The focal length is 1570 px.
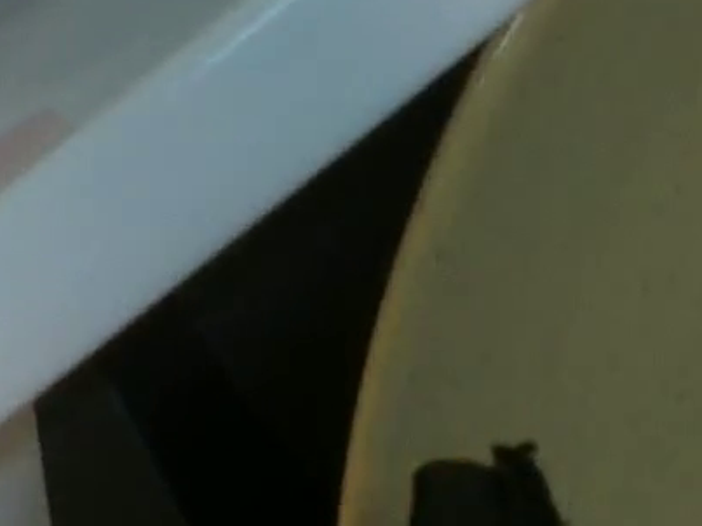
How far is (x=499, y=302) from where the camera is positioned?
159 millimetres

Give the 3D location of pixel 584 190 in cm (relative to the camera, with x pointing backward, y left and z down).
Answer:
(-16.4, -2.4, -0.8)

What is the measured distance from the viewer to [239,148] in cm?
11.7

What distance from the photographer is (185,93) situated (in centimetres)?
11.5

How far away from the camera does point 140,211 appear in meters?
0.117

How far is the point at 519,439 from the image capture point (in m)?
0.166

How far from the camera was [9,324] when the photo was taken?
11.6cm

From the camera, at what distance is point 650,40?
0.163 metres

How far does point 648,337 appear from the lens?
17.8 centimetres

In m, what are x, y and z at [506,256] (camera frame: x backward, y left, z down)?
(-0.158, -0.016, -0.001)

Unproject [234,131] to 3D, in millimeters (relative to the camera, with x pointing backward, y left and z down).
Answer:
(-117, 9, -10)

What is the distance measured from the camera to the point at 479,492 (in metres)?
0.106
